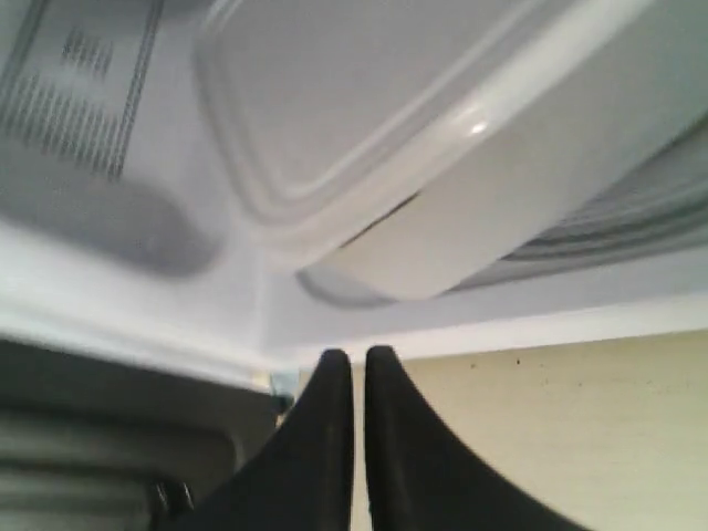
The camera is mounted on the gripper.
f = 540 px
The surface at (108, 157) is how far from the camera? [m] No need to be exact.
0.22 meters.
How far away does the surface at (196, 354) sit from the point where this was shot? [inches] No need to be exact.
9 inches.
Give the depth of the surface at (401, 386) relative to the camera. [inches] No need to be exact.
4 inches.
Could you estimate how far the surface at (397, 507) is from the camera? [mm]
62 millimeters.
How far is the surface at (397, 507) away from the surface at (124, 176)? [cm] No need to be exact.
19 centimeters.
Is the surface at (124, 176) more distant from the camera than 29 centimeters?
No.
